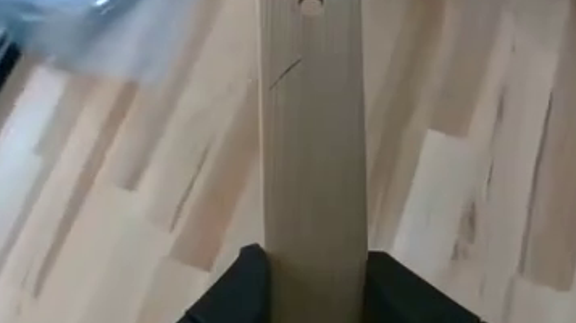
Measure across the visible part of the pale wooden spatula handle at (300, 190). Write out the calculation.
Physical span ~ 1.9 cm
Edges: (263, 192), (364, 189)
Span in pixels = sqrt((364 - 263)**2 + (192 - 189)**2) = 101 px
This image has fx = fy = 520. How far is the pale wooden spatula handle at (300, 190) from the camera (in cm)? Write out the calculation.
Distance from the camera = focal length * physical span / span in pixels = 520 * 1.9 / 101 = 9.8 cm
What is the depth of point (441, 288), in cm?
39.8
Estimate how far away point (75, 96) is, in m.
0.507
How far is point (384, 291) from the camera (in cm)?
8.6
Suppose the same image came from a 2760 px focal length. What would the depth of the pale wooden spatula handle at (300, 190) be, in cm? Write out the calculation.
Distance from the camera = focal length * physical span / span in pixels = 2760 * 1.9 / 101 = 51.9 cm
